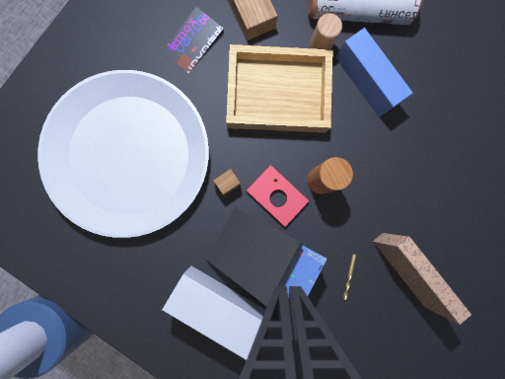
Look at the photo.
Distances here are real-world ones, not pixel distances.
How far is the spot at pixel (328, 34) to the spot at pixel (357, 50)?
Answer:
~4.0 centimetres.
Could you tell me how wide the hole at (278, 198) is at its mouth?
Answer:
~2.3 centimetres.
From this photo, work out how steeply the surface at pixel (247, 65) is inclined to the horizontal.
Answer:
~0°.
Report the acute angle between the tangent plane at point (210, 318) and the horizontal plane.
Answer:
~0°.
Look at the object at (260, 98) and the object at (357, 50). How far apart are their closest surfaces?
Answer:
~1.1 centimetres.
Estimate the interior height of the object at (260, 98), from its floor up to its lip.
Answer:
~2.1 centimetres.
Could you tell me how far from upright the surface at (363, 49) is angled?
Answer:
~90°.
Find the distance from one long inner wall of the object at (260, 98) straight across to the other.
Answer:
~8.1 centimetres.
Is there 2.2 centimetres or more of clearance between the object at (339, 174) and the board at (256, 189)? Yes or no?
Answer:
No.
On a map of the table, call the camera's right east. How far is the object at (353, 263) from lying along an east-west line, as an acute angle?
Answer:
~76°.
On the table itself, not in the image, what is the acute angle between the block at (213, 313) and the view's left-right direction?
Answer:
~30°.
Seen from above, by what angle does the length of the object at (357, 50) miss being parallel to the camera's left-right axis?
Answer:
~54°.
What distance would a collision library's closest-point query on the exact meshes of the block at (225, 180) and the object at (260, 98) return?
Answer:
~5.6 centimetres.
